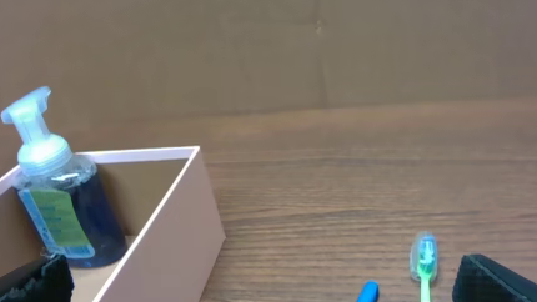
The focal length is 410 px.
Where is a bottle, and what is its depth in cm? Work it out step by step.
Location: (56, 186)
Endpoints: (16, 102), (101, 265)
Size in pixels = sqrt((101 - 16)^2 + (265 - 102)^2) = 184 px
Physical size ≈ 16.9 cm
Depth = focal length * physical size / size in pixels = 410 * 16.9 / 184 = 37.7 cm
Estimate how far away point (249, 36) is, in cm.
61.1
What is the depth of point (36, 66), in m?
0.74
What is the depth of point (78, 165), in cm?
36.5
